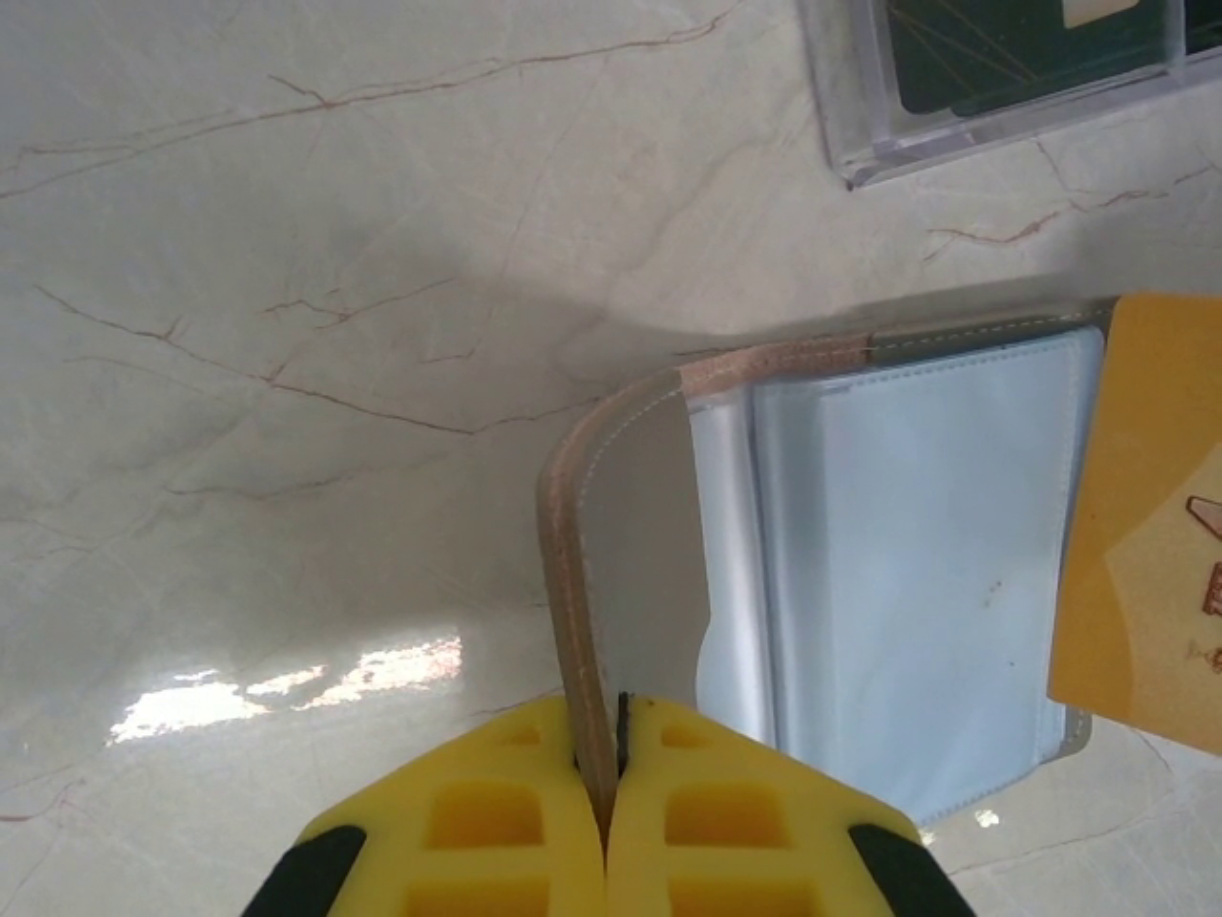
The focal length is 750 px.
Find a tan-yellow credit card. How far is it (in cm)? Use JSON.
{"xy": [1144, 533], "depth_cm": 14.0}
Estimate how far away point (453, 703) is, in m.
0.128
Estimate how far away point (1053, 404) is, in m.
0.139
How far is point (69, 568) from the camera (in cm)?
10.7
